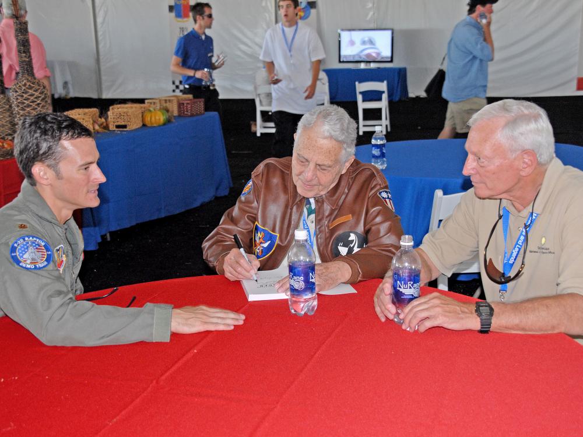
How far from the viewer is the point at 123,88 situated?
14.7 metres

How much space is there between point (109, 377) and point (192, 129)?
432 centimetres

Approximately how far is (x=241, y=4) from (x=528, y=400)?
42.5 ft

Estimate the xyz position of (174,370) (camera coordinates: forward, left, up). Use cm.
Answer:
(134, 26, -34)

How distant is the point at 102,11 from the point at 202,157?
9978mm

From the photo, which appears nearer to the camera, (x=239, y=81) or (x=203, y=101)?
(x=203, y=101)

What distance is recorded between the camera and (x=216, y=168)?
19.3 feet

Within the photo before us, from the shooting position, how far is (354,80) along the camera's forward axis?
1091 cm

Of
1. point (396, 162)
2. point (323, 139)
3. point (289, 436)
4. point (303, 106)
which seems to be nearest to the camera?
point (289, 436)

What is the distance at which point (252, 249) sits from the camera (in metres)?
2.27

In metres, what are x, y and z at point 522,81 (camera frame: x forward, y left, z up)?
(12.80, -4.91, 2.92)

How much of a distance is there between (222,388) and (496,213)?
3.64ft

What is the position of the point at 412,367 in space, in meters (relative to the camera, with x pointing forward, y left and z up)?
(1.33, -0.27, -0.33)

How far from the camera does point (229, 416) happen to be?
3.79ft

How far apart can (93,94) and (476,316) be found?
14.7 metres

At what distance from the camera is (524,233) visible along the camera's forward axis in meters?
1.77

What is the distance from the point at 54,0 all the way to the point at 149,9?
7.97ft

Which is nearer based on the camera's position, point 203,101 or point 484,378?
point 484,378

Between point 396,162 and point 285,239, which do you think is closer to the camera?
point 285,239

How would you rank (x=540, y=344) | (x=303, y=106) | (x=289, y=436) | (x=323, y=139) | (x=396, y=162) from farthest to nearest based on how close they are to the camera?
(x=303, y=106) > (x=396, y=162) > (x=323, y=139) > (x=540, y=344) > (x=289, y=436)

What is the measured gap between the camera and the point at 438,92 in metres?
12.4

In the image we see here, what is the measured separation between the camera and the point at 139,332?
1.48m

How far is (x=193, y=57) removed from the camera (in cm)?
616
